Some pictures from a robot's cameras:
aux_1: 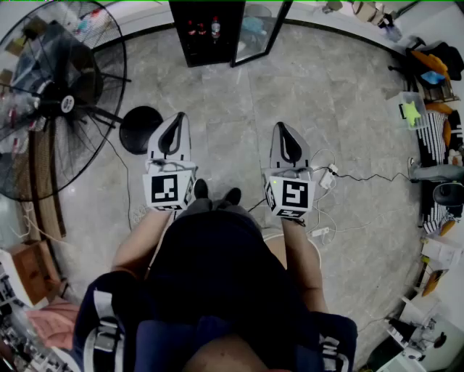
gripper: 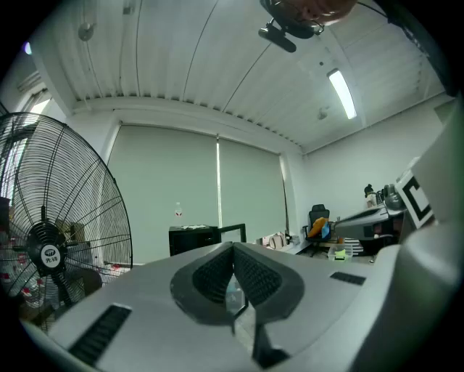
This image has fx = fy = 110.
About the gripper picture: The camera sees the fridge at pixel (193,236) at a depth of 84 centimeters.
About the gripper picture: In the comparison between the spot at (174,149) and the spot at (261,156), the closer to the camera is the spot at (174,149).
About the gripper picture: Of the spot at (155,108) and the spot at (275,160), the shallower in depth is the spot at (155,108).
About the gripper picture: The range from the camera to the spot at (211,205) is 170 centimeters.
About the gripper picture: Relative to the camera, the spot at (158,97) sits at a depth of 138 centimeters.
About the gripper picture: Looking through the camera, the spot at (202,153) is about 183 centimeters away.
